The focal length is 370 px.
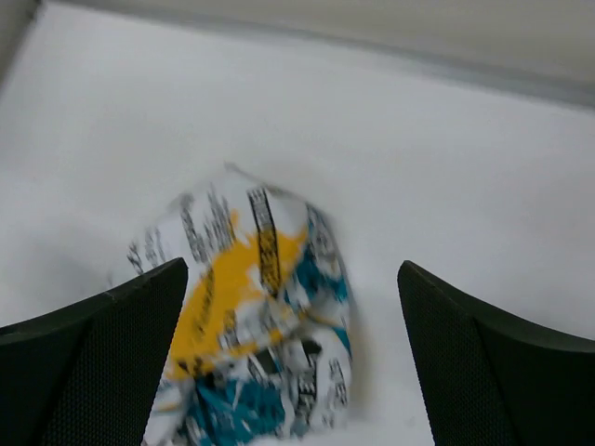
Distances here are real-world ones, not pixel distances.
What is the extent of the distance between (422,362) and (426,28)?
0.37m

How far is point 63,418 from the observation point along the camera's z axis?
2.98 inches

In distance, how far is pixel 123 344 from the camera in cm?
9.8

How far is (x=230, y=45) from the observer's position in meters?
0.53

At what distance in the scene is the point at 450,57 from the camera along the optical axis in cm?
41.0

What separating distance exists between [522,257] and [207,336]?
32.8 centimetres

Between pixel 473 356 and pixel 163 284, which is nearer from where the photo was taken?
pixel 473 356

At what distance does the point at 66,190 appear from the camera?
53.1cm

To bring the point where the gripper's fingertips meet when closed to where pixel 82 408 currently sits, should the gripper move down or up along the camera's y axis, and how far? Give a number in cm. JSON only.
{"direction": "down", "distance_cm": 2.3}

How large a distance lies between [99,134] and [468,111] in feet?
1.67

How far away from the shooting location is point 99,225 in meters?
0.50

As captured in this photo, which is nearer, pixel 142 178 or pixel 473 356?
pixel 473 356

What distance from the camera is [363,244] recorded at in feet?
1.37

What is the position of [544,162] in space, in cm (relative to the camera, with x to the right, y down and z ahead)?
(25.9, -6.1, 39.3)

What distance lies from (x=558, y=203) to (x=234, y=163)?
374mm

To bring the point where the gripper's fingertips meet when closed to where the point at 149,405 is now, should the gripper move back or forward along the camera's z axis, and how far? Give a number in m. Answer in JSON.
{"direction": "back", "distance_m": 0.034}

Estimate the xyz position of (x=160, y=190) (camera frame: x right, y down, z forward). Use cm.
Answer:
(-19.3, -3.9, 49.3)

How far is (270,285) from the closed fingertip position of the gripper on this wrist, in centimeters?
22.0

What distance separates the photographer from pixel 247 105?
0.50 metres

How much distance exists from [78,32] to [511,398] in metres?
0.76

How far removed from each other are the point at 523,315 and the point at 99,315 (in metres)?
0.39

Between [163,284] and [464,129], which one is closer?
[163,284]

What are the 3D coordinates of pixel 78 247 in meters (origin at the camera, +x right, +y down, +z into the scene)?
(-0.310, 0.040, 0.502)

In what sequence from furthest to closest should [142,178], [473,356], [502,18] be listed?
[142,178]
[502,18]
[473,356]

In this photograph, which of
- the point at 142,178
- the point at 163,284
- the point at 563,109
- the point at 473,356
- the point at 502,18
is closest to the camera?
the point at 473,356

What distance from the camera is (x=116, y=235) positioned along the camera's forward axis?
0.49m

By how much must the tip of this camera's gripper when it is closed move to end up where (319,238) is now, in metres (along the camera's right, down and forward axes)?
(0.022, 0.002, 0.253)
